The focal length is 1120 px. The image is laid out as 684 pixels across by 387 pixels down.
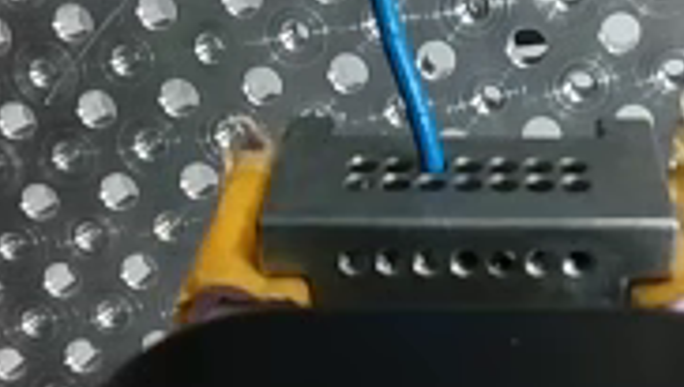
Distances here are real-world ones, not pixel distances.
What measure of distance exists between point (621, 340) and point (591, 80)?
0.162 m

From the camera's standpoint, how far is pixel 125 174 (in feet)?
0.889

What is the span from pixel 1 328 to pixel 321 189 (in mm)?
194

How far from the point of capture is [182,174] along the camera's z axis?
26.7 centimetres

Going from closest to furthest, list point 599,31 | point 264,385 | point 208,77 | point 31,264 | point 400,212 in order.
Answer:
point 264,385, point 400,212, point 599,31, point 208,77, point 31,264

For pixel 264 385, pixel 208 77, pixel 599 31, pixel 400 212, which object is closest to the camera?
pixel 264 385

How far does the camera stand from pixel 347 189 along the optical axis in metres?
0.119

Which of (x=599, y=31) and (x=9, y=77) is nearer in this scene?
(x=599, y=31)

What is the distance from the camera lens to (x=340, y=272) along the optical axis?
116 mm

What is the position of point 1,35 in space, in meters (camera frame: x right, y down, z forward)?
(-0.077, -0.036, 0.266)

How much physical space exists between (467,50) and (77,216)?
0.103 metres

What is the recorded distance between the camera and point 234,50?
0.835 ft

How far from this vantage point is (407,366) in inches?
3.26

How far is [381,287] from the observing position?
116mm

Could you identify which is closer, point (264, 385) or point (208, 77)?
point (264, 385)

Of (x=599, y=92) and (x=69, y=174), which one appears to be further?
(x=69, y=174)

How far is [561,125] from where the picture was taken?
0.798 feet

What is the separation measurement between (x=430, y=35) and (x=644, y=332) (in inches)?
6.51

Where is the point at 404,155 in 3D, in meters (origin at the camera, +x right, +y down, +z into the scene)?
(0.007, -0.004, 0.123)

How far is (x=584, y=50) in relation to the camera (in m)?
0.235

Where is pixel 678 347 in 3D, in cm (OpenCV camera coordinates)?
(2.5, 1.1, 8.2)

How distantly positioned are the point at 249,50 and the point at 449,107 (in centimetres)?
4.6

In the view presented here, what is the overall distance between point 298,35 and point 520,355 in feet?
0.574
